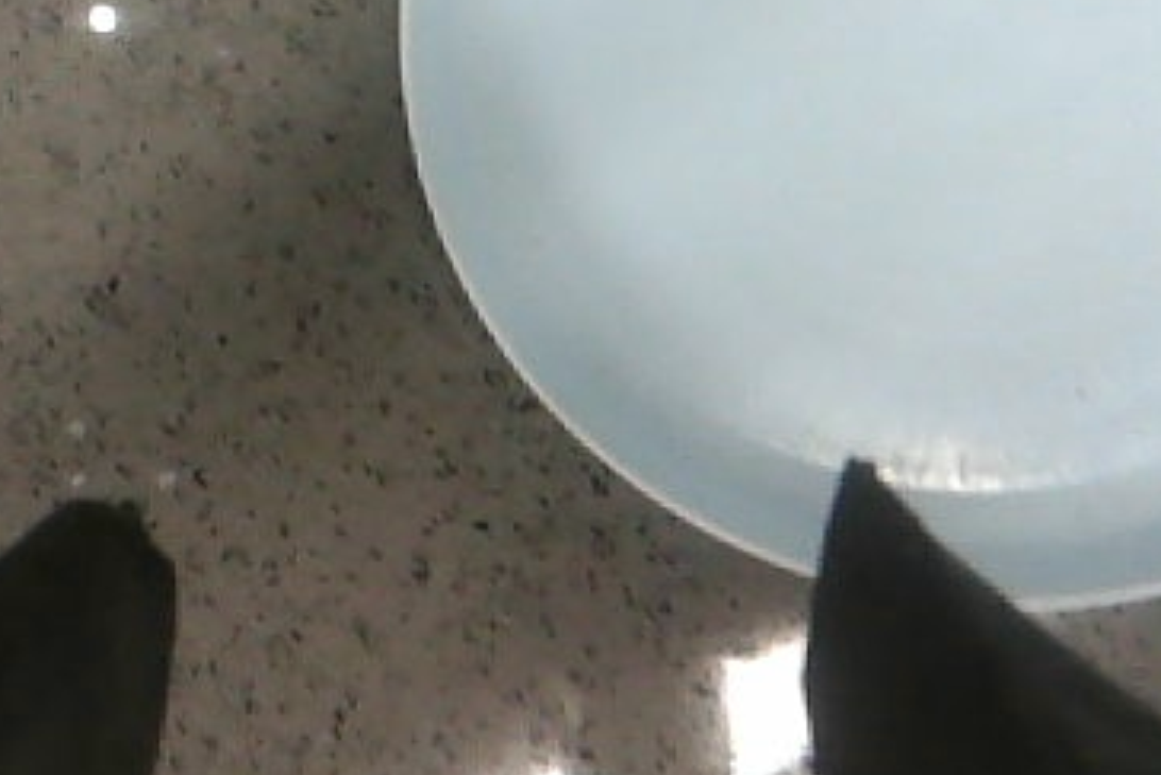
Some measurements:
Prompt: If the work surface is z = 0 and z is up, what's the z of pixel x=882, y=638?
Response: It's 15.0 centimetres up.

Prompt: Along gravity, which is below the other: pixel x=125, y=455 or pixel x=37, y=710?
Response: Pixel x=125, y=455 is lower.

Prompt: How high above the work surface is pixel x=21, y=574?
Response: Its height is 16.0 centimetres.

